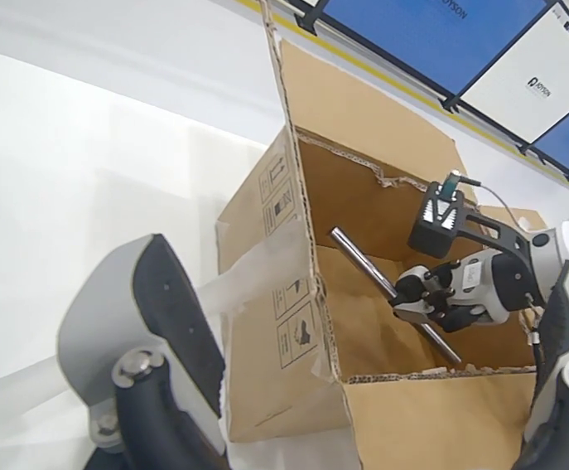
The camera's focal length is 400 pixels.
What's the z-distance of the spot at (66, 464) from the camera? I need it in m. 0.294 m
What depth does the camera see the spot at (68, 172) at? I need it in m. 0.425 m
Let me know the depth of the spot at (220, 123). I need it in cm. 155.7 cm
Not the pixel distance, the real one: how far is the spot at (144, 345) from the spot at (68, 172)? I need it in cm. 38.7 cm
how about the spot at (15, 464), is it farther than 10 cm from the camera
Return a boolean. true
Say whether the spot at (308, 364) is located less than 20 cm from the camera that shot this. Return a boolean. false
